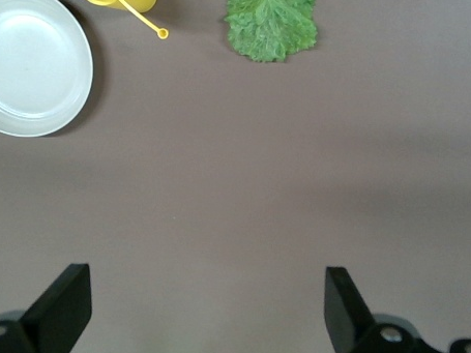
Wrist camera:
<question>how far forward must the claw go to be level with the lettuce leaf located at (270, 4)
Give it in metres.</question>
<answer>Around 0.343 metres</answer>
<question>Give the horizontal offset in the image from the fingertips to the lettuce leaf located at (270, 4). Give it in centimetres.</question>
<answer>5.4 centimetres to the right</answer>
